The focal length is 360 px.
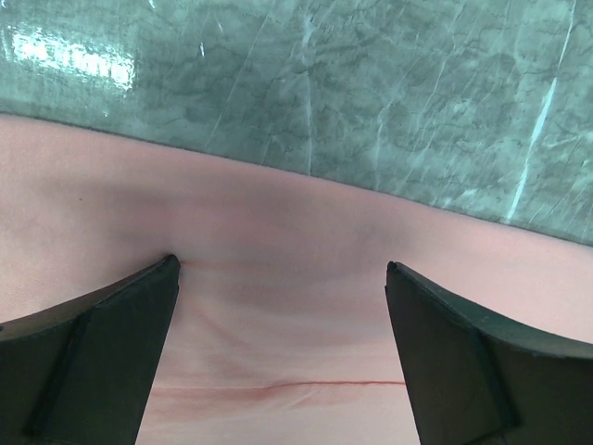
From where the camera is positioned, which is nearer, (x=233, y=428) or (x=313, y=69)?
(x=313, y=69)

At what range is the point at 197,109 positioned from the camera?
136mm

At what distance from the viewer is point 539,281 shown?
224 mm

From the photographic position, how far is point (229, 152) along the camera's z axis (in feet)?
0.474

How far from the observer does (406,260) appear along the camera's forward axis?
18.8 centimetres

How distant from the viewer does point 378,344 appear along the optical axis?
0.663 feet

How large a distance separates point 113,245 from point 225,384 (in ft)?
0.294

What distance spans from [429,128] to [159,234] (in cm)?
12.8

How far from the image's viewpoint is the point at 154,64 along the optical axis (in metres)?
0.127

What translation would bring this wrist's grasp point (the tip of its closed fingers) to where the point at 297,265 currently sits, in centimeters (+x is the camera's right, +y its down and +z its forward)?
(0.7, 0.1, 2.0)

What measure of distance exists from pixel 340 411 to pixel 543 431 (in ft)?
0.561

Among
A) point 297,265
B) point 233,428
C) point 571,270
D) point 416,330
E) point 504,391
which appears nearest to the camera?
point 504,391

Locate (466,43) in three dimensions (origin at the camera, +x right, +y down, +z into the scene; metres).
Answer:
(0.075, -0.080, 0.158)

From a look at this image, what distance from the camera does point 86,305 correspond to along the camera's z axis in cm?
9.4

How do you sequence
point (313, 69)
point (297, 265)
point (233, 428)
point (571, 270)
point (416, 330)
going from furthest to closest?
point (571, 270), point (233, 428), point (297, 265), point (313, 69), point (416, 330)

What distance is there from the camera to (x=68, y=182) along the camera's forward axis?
0.130 meters

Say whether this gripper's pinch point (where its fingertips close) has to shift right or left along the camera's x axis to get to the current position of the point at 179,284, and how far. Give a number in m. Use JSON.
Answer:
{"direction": "left", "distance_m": 0.044}

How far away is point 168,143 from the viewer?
13.7cm

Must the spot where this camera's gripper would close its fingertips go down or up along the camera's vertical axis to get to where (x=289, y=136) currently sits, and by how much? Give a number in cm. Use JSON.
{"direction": "up", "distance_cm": 5.4}

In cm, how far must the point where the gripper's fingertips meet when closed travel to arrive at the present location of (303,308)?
4.0

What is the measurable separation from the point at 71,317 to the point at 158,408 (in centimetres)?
11.5

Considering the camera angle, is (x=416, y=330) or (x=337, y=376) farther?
(x=337, y=376)

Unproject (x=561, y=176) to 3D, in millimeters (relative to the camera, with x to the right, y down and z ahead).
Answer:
(148, -27, 200)

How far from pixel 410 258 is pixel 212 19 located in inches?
5.54

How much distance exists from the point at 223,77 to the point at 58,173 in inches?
2.72

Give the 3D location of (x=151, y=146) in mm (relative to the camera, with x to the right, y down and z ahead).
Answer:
(-54, -29, 136)

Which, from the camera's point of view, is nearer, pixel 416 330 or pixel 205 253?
pixel 416 330
